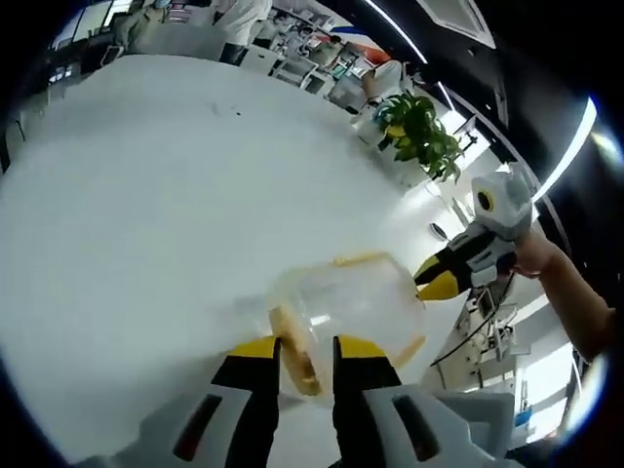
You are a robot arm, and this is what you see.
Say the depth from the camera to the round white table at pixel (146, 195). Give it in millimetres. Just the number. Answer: 174
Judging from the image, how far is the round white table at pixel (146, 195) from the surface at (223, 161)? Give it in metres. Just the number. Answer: 0.129
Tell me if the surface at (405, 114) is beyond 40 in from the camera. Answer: Nope.
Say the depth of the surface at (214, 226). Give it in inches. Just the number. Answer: 8.2
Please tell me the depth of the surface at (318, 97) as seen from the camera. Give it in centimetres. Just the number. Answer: 93.0
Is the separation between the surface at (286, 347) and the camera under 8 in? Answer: Yep.
